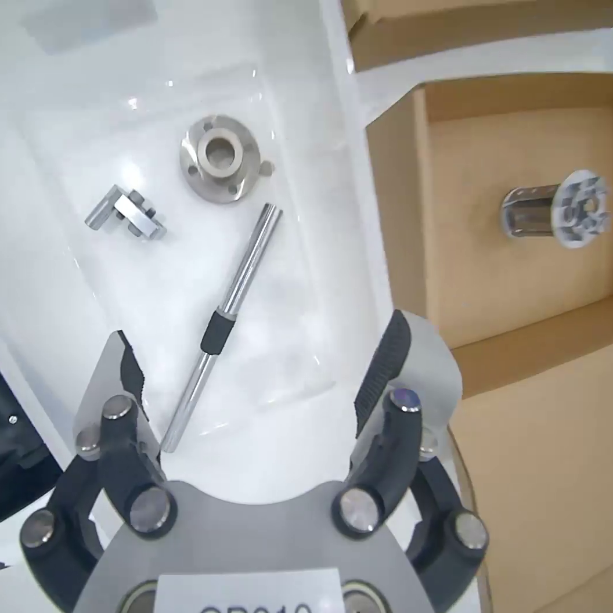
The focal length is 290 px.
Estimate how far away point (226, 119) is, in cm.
20.0
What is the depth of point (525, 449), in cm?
20.8
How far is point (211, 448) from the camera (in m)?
0.256
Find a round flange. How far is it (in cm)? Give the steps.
Position in the image: (220, 156)
Opposite edges: (195, 122), (244, 196)
Size in pixels = sqrt((244 - 195)**2 + (196 - 122)**2) = 89 px
True size ~ 6.0 cm
Depth = focal length * true size / size in pixels = 290 * 6.0 / 89 = 19.6 cm
